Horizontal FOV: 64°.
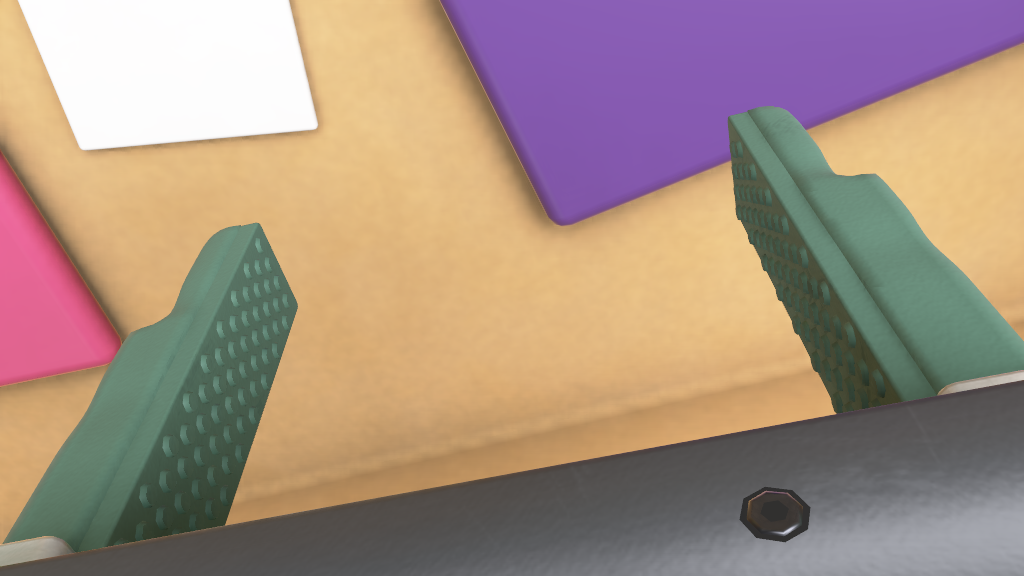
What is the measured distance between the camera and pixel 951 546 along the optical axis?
0.175 ft

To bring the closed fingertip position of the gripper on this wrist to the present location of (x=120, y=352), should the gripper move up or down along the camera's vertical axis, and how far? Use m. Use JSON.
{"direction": "down", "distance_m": 0.023}

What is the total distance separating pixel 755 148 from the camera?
0.425 feet

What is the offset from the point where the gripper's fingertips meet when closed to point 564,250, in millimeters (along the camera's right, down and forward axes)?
(24, -2, 188)

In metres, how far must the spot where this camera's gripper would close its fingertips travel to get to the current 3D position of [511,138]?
0.149

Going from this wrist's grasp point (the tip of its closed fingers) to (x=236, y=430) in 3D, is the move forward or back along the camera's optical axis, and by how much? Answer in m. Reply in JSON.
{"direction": "back", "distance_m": 0.026}

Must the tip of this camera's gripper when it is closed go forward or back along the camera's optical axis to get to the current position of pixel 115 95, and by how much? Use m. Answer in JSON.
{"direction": "forward", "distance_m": 0.142}

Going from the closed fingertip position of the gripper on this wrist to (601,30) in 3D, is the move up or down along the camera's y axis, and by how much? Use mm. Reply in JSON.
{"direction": "up", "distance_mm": 72}

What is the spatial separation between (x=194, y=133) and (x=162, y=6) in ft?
0.151

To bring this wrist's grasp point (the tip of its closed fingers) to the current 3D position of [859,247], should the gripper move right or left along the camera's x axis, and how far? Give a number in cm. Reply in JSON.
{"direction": "right", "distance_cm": 4.5}

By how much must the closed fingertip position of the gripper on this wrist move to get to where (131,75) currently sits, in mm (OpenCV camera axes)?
(-132, -62, 138)

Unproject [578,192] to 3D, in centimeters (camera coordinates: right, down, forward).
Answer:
(2.5, -3.5, 30.5)

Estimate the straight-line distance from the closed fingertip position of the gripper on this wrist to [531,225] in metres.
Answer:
0.182

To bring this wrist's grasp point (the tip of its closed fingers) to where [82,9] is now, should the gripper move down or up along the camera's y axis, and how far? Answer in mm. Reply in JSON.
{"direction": "up", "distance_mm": 80}

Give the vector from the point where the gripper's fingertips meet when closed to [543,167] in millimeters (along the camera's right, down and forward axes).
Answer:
(14, -31, 147)

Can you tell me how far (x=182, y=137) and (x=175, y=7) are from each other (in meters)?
0.048

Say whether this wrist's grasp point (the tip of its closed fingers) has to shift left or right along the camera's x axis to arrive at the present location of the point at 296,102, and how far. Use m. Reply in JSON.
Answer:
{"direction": "left", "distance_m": 0.075}

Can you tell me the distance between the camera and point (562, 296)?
0.354 m

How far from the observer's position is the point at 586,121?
11.38 inches

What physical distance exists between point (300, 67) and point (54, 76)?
8.7 cm
